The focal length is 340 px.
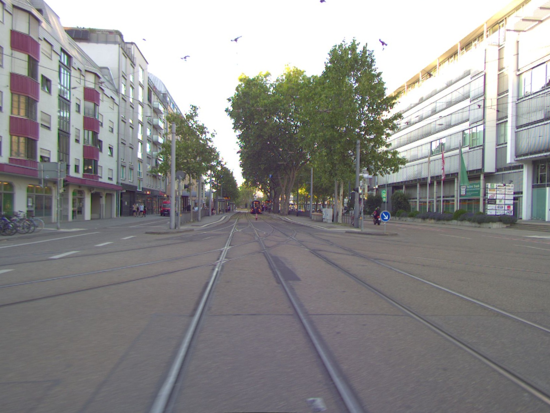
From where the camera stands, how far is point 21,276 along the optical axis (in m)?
6.95

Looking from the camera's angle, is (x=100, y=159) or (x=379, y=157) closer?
(x=379, y=157)

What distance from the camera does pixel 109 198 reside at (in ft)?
136

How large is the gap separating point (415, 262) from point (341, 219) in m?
22.1

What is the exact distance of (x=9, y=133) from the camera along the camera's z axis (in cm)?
2219

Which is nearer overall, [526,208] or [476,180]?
[526,208]

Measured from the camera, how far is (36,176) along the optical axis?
2557cm

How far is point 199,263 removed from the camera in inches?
358

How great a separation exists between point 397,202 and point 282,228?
3491cm

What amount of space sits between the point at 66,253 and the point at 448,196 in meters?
57.5

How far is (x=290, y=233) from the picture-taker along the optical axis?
64.9ft

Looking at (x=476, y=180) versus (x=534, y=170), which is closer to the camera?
(x=534, y=170)

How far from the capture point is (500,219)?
33186 mm

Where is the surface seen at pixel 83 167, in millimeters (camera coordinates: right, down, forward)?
(-19029, -3679, 32983)

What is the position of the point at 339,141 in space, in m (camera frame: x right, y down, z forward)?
(5.17, -5.03, 27.55)

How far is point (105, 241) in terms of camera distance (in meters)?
13.8

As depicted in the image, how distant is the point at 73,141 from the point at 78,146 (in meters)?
1.12

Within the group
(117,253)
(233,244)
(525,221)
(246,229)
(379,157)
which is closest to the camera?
(117,253)

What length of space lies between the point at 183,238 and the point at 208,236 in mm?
1894

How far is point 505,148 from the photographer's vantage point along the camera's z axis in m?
40.9

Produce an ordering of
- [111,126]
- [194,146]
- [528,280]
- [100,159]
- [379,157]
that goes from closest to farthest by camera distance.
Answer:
[528,280]
[194,146]
[379,157]
[100,159]
[111,126]

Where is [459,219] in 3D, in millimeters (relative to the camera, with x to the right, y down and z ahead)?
(19936, 1345, 37444)

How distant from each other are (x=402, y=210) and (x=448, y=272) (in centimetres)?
4621
